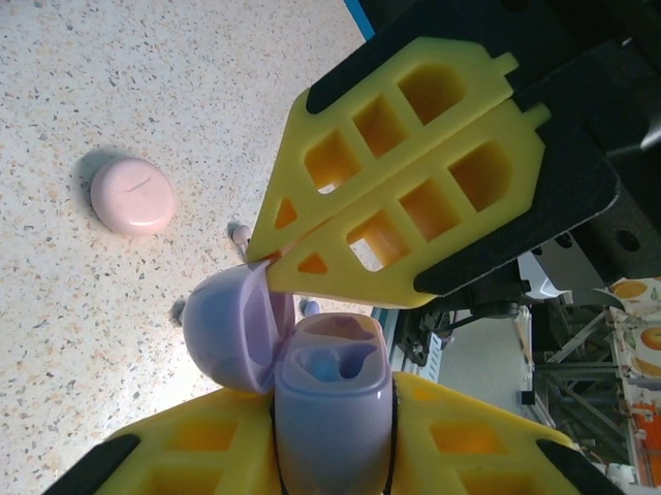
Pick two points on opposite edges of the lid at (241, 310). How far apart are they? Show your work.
True span ≈ 2.5 cm
Edge pixels: (214, 381), (261, 261)
Span in the image = √((261 − 214)² + (381 − 261)²) = 129 px
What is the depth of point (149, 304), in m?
0.25
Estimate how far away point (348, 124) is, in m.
0.08
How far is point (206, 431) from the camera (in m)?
0.07
